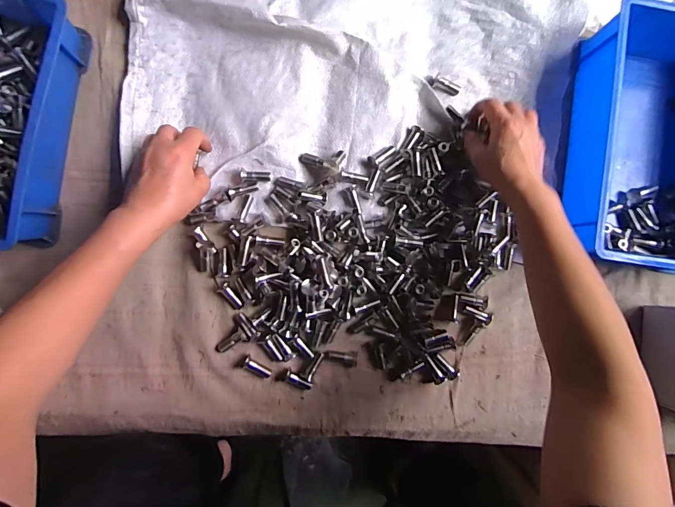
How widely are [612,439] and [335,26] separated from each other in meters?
0.48

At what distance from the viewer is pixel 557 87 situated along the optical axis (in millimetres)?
498

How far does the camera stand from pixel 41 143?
371 millimetres

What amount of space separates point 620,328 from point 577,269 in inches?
2.32

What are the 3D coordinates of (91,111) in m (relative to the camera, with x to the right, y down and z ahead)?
(-0.285, -0.164, 0.438)

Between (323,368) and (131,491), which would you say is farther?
(323,368)

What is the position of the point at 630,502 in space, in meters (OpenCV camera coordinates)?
(0.185, 0.157, 0.239)

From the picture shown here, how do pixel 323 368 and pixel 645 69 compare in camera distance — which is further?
pixel 645 69

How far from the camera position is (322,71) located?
46.9 centimetres

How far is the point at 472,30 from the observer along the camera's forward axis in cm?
48.8

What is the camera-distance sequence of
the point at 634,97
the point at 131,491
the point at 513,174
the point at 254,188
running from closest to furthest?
1. the point at 131,491
2. the point at 513,174
3. the point at 254,188
4. the point at 634,97

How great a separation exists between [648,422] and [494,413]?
216 millimetres

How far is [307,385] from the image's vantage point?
0.44 m

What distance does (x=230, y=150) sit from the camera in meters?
0.45

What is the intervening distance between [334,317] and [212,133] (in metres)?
0.26

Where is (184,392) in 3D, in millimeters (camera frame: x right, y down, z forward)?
(-178, 161, 438)

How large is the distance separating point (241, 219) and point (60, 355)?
0.22 metres

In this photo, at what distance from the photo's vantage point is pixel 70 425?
1.405 feet

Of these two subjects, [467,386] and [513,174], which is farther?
[467,386]

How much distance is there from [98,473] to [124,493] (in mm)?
32

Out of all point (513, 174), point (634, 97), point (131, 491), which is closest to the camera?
point (131, 491)

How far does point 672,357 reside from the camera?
46.2 cm

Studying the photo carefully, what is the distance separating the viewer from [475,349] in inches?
18.95
